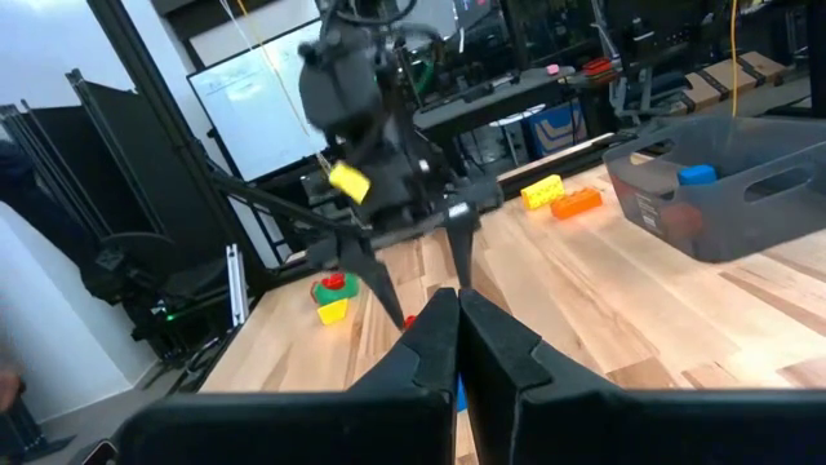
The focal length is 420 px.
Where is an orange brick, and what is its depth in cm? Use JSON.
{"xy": [577, 202], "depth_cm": 60.2}
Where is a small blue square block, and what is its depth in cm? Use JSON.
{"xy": [698, 175], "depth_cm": 51.3}
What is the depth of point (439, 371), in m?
0.06
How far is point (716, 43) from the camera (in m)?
2.33
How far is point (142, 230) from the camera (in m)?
2.15
